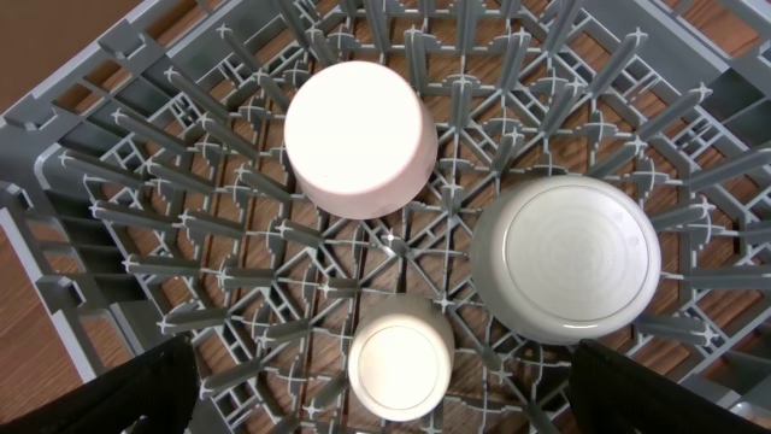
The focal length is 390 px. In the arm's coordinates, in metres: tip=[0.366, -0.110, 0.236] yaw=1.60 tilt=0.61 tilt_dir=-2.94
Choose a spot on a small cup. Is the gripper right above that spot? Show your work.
Small cup: at (402, 347)
Spot straight below the gripper: (410, 316)
Error right in the image: about -0.004 m
Error up in the image: about -0.017 m
Image right, in the arm's axes = (cos(yaw), sin(yaw)) = (cos(1.60), sin(1.60)) = (-0.029, 1.000)
Image up, in the arm's axes = (-sin(yaw), cos(yaw)) = (-1.000, -0.029)
Move = error right * image right + error up * image up = -0.004 * (-0.029, 1.000) + (-0.017) * (-1.000, -0.029) = (0.017, -0.004) m
Goal = tip + move = (0.366, -0.110) + (0.017, -0.004) = (0.383, -0.114) m
Distance to move = sqrt(0.017^2 + (-0.004)^2) = 0.017 m
Lined up (within 0.02 m)? 0.017 < 0.02, so yes
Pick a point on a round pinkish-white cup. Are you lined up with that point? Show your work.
Round pinkish-white cup: at (359, 132)
Spot straight below the gripper: (410, 316)
Error right in the image: about -0.036 m
Error up in the image: about 0.120 m
Image right, in the arm's axes = (cos(yaw), sin(yaw)) = (cos(1.60), sin(1.60)) = (-0.029, 1.000)
Image up, in the arm's axes = (-sin(yaw), cos(yaw)) = (-1.000, -0.029)
Move = error right * image right + error up * image up = -0.036 * (-0.029, 1.000) + 0.120 * (-1.000, -0.029) = (-0.119, -0.039) m
Goal = tip + move = (0.366, -0.110) + (-0.119, -0.039) = (0.247, -0.149) m
Distance to move = sqrt((-0.119)^2 + (-0.039)^2) = 0.125 m
Lined up (within 0.02 m)? 0.125 >= 0.02, so no
